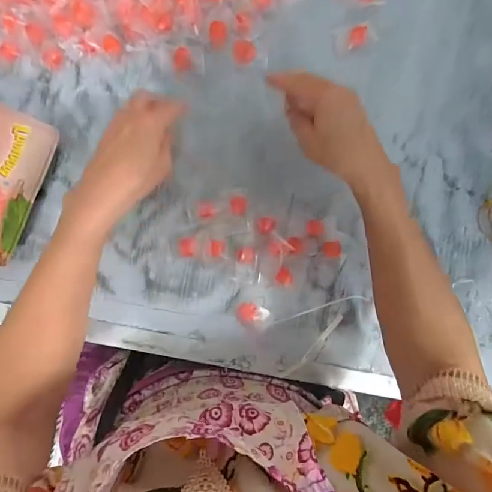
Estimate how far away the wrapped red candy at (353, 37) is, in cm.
43.1
